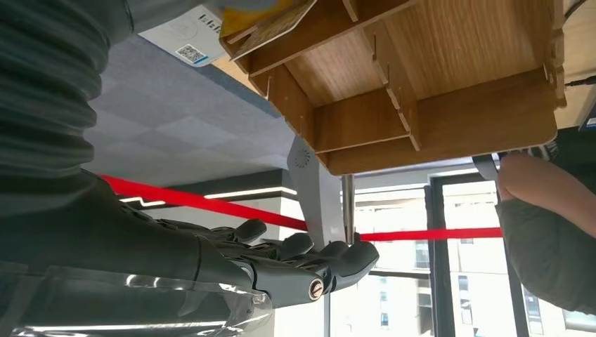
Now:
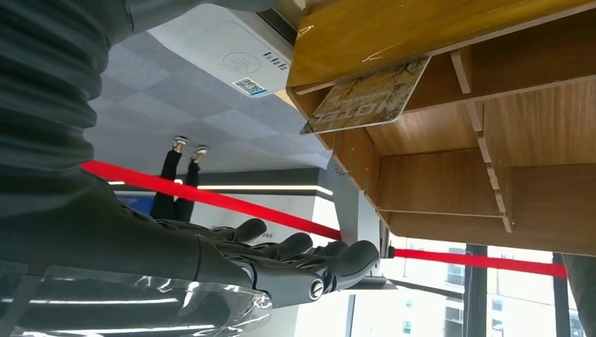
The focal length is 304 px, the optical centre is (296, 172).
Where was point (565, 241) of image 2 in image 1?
[456, 148]
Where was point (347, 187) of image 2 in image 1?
[308, 179]
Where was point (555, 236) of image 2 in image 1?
[450, 147]
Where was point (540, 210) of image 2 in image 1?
[438, 129]
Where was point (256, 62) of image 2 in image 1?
[194, 27]
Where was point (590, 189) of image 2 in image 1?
[469, 106]
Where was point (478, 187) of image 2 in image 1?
[390, 117]
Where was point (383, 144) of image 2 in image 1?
[315, 96]
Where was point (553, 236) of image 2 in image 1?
[448, 147]
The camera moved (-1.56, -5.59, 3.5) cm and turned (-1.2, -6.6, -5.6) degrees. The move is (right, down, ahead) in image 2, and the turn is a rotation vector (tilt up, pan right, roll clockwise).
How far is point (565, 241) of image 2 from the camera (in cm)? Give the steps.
Same point in image 1: (456, 148)
Lens distortion: small
Without the rotation = (456, 148) rotated by (1.2, 6.6, 5.6) degrees = (506, 158)
Parallax in y = 158 - 241 = -83 px
Pixels from centre = 158 - 172 = -14 px
Depth = (focal length * move down - pixels from centre * move ahead) / parallax = (304 * (-5.59) - (-14) * 3.5) / (-83) = (-1699.36 - (-49)) / (-83) = -1650.36 / (-83) = 19.9 cm
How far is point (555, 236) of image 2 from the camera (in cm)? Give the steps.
Same point in image 1: (450, 147)
Lens distortion: small
Without the rotation = (450, 147) rotated by (1.2, 6.6, 5.6) degrees = (499, 157)
Parallax in y = 157 - 236 = -79 px
Pixels from centre = 157 - 172 = -15 px
Depth = (focal length * move down - pixels from centre * move ahead) / parallax = (304 * (-5.59) - (-15) * 3.5) / (-79) = (-1699.36 - (-52.5)) / (-79) = -1646.86 / (-79) = 20.8 cm
